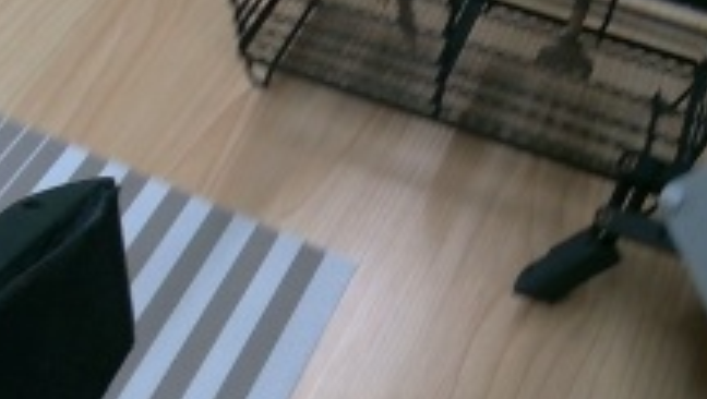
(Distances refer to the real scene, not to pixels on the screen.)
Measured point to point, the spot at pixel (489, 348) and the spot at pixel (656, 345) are 6.9 centimeters apart.
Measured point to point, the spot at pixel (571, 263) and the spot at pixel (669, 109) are 11.1 centimeters apart.
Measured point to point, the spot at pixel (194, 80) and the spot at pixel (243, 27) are 4.8 centimeters apart.
